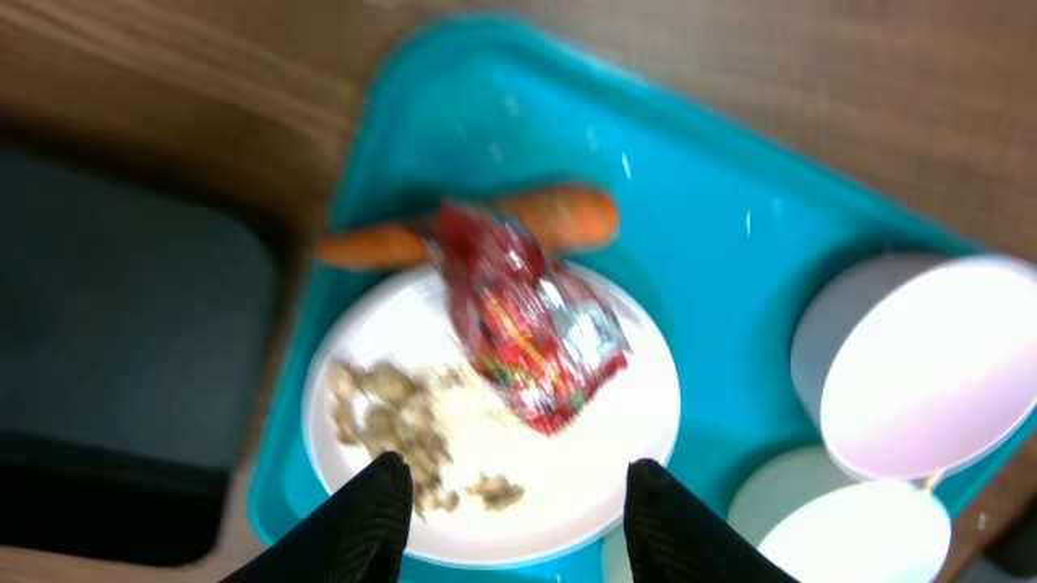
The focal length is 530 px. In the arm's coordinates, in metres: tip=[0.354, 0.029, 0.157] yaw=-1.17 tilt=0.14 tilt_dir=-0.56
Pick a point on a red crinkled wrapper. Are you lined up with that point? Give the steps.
Red crinkled wrapper: at (527, 316)
Going straight down, the gripper lands at: (486, 285)
Offset right in the picture ≈ 0.016 m
Offset up in the picture ≈ -0.012 m
Picture right, in the arm's axes = (cos(yaw), sin(yaw)) = (cos(-1.17), sin(-1.17)) = (0.390, -0.921)
Picture up, in the arm's axes = (-sin(yaw), cos(yaw)) = (0.921, 0.390)
Move = offset right * picture right + offset up * picture up = 0.016 * (0.390, -0.921) + (-0.012) * (0.921, 0.390) = (-0.005, -0.019) m
Goal = tip + move = (0.354, 0.029) + (-0.005, -0.019) = (0.349, 0.010) m
Length of the move = sqrt((-0.005)^2 + (-0.019)^2) = 0.01965 m
Lined up (within 0.02 m)? 0.01965 < 0.02, so yes
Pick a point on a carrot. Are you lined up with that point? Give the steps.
Carrot: at (566, 209)
Going straight down, the gripper lands at: (486, 285)
Offset right in the picture ≈ 0.034 m
Offset up in the picture ≈ 0.019 m
Picture right, in the arm's axes = (cos(yaw), sin(yaw)) = (cos(-1.17), sin(-1.17)) = (0.390, -0.921)
Picture up, in the arm's axes = (-sin(yaw), cos(yaw)) = (0.921, 0.390)
Move = offset right * picture right + offset up * picture up = 0.034 * (0.390, -0.921) + 0.019 * (0.921, 0.390) = (0.031, -0.024) m
Goal = tip + move = (0.354, 0.029) + (0.031, -0.024) = (0.385, 0.005) m
Length of the move = sqrt(0.031^2 + (-0.024)^2) = 0.039 m
Lined up (within 0.02 m)? 0.039 >= 0.02, so no
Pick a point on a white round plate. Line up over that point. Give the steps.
White round plate: at (645, 413)
Going straight down, the gripper lands at: (486, 285)
Offset right in the picture ≈ 0.086 m
Offset up in the picture ≈ -0.094 m
Picture right, in the arm's axes = (cos(yaw), sin(yaw)) = (cos(-1.17), sin(-1.17)) = (0.390, -0.921)
Picture up, in the arm's axes = (-sin(yaw), cos(yaw)) = (0.921, 0.390)
Move = offset right * picture right + offset up * picture up = 0.086 * (0.390, -0.921) + (-0.094) * (0.921, 0.390) = (-0.053, -0.116) m
Goal = tip + move = (0.354, 0.029) + (-0.053, -0.116) = (0.301, -0.087) m
Length of the move = sqrt((-0.053)^2 + (-0.116)^2) = 0.128 m
Lined up before moving (within 0.02 m)? 0.128 >= 0.02, so no
